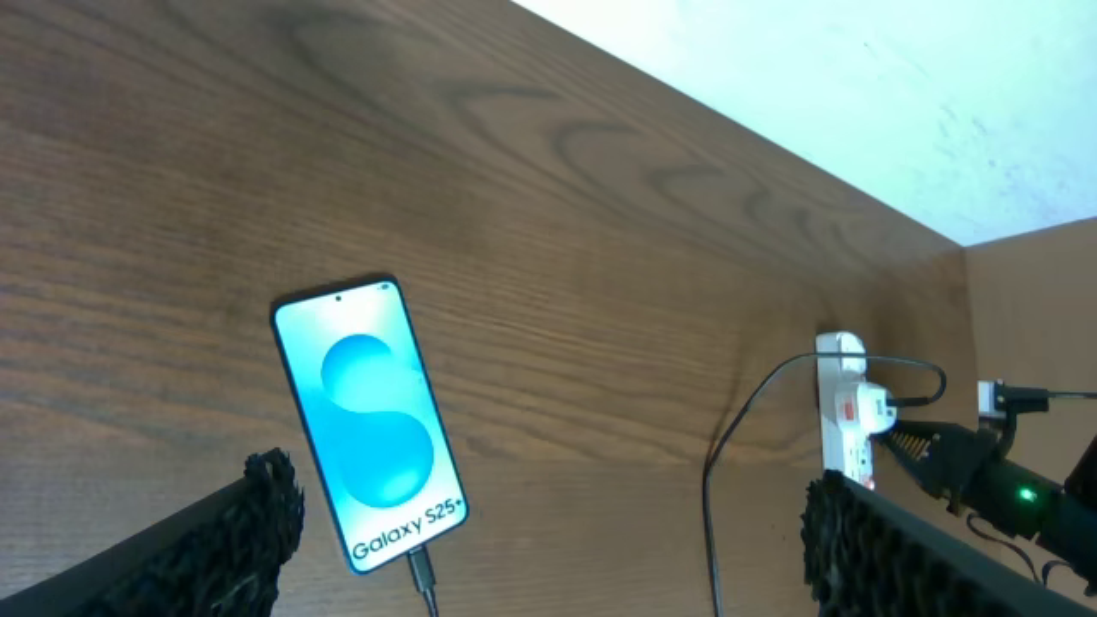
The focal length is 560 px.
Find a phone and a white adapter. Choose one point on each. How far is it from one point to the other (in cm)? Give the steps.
Phone: at (355, 371), depth ~ 31.9 cm
White adapter: at (854, 410), depth ~ 54.0 cm
Offset in the image plane ~ 41.2 cm
Depth offset = 54.0 - 31.9 = 22.1 cm
Total distance = sqrt(offset in the image plane**2 + depth offset**2) = sqrt(41.2**2 + 22.1**2) = 46.8 cm
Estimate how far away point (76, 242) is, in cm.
26.4
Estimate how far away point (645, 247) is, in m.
0.479
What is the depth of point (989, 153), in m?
0.618
